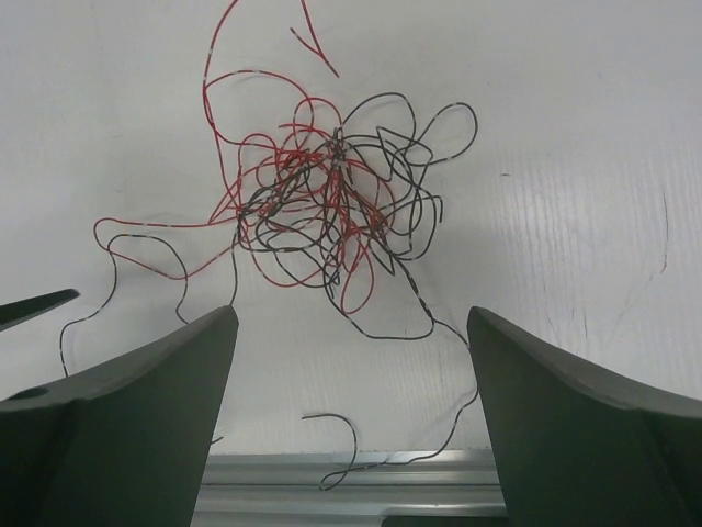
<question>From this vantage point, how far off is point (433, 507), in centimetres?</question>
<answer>30.6 centimetres.</answer>
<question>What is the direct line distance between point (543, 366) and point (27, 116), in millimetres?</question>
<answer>455 millimetres.</answer>
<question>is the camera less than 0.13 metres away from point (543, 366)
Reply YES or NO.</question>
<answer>YES.</answer>
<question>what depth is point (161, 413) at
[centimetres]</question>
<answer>9.3 centimetres.</answer>
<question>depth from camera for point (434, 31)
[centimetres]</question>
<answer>29.1 centimetres.</answer>
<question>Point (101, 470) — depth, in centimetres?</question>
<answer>7.1 centimetres.</answer>
